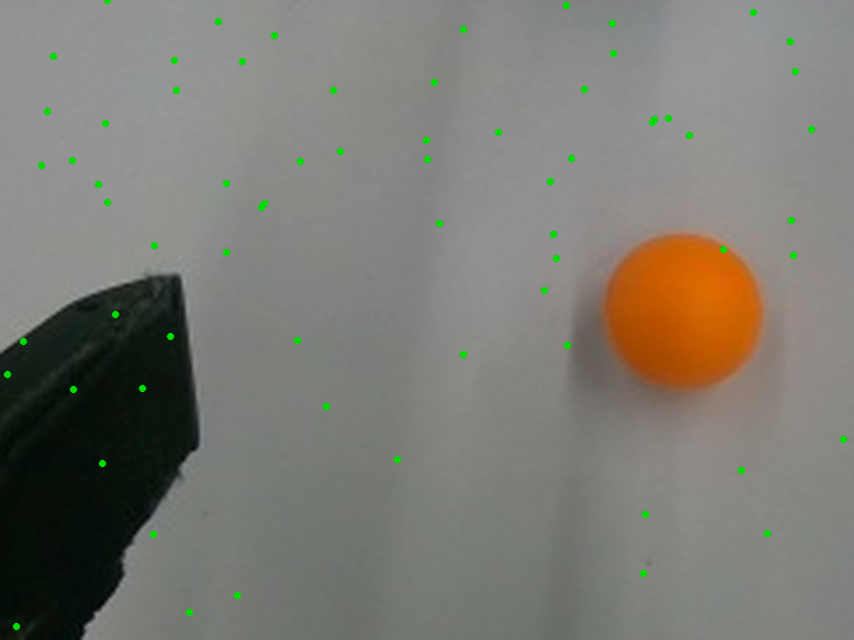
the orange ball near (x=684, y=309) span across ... 0.039 metres
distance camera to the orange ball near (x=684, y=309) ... 0.186 metres
